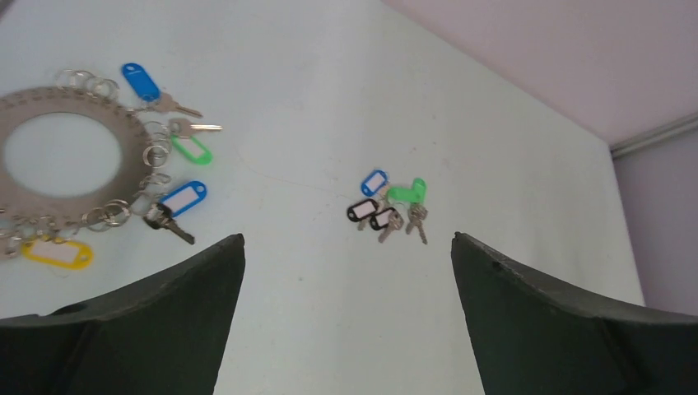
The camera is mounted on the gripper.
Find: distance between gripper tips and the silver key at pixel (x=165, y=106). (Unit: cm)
About 32.2 centimetres.

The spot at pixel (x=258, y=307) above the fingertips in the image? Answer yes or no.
No.

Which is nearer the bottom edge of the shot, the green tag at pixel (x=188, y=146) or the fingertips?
The fingertips are nearer the bottom of the shot than the green tag at pixel (x=188, y=146).

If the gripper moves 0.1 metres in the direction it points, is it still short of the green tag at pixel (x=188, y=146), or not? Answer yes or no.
yes

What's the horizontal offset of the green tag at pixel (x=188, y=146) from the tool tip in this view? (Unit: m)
From here, 0.171 metres to the left.

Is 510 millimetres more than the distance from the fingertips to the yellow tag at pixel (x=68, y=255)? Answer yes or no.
yes

